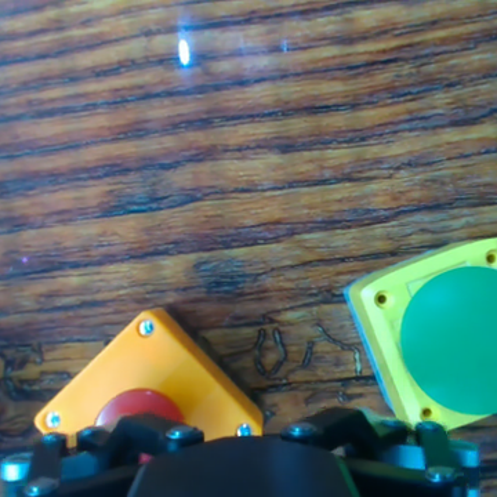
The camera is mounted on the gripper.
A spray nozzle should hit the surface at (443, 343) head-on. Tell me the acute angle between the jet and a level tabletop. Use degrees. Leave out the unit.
89
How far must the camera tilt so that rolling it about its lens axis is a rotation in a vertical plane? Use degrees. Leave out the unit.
86
